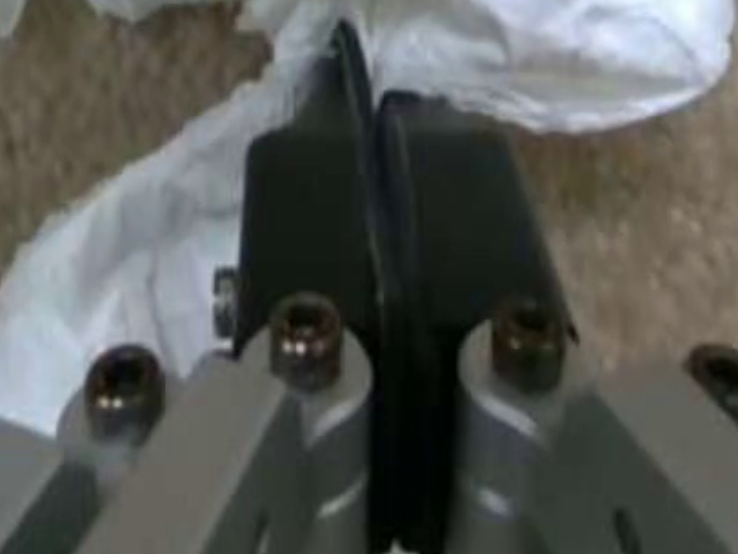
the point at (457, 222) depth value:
4.3 inches
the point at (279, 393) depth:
3.3 inches
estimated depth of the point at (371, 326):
3.9 inches
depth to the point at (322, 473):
3.6 inches
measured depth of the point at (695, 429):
3.1 inches
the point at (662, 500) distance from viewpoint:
3.0 inches
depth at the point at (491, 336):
3.9 inches
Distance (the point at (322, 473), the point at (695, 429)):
1.4 inches
